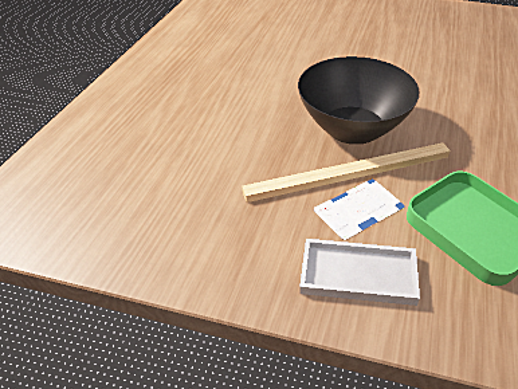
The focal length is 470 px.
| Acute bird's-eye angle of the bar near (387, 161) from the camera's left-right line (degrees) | 15 |
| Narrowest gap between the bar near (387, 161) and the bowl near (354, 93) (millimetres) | 24 |
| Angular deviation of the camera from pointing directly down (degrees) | 46 |
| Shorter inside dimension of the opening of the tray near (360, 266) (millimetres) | 49 |
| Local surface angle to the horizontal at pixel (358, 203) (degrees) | 0 |
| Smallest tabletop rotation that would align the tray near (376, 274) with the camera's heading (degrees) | 78 |
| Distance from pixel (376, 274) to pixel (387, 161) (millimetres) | 160 |
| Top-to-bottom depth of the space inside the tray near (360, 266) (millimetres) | 8 |
